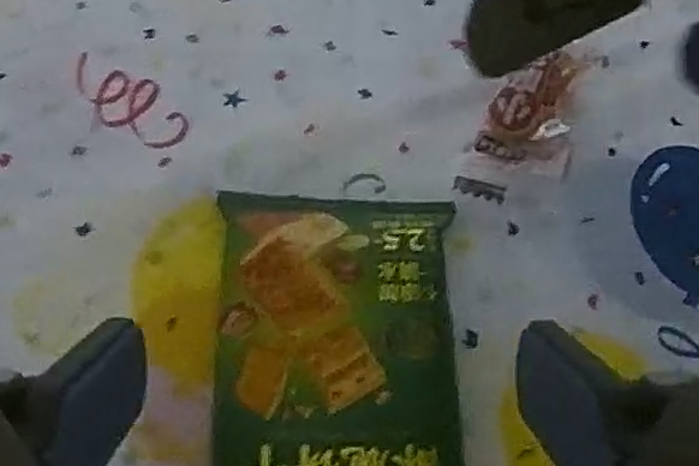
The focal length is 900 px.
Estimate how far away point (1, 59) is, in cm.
21.9
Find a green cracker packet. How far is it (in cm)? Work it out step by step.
Pixel: (339, 423)
Opposite edges: (215, 384), (456, 396)
Size in the image = sqrt((456 - 215)^2 + (396 - 384)^2) = 241 px
True size: about 4.6 cm
Depth = focal length * true size / size in the image = 900 * 4.6 / 241 = 17.2 cm
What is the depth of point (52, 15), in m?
0.230
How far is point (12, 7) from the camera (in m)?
0.231
